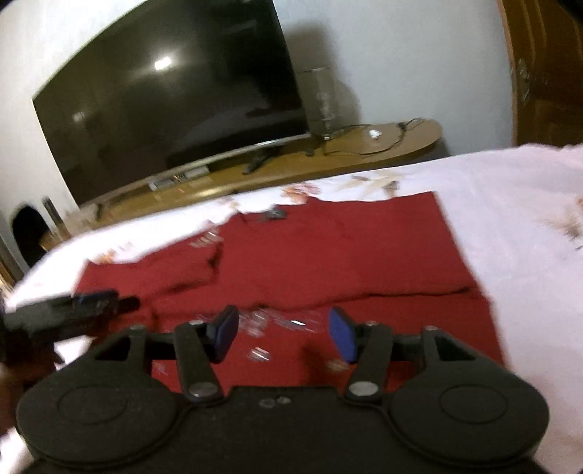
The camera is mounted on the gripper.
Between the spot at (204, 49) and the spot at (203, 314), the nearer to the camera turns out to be the spot at (203, 314).
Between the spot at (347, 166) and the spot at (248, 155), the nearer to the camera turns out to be the spot at (347, 166).
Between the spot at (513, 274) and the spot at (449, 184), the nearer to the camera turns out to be the spot at (513, 274).
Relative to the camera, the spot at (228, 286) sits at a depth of 28 cm.
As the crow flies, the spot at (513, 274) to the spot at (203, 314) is 31 cm.
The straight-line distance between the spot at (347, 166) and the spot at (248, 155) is 38 cm.
